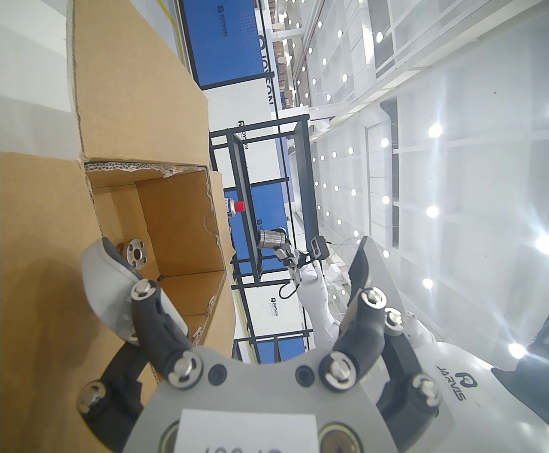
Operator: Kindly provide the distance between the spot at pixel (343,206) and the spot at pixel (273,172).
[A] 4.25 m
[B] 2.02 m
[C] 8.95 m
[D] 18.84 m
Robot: [A]
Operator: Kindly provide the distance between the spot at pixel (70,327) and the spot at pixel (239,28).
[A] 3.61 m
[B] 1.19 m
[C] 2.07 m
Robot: [A]
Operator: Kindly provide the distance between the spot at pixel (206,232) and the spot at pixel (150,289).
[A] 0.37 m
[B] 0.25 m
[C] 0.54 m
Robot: [A]
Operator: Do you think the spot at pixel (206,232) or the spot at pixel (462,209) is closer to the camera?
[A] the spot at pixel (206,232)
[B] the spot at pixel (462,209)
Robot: [A]
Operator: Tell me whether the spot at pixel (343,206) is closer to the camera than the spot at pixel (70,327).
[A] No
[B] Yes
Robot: [A]
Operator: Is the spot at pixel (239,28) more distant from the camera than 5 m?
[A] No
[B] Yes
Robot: [A]
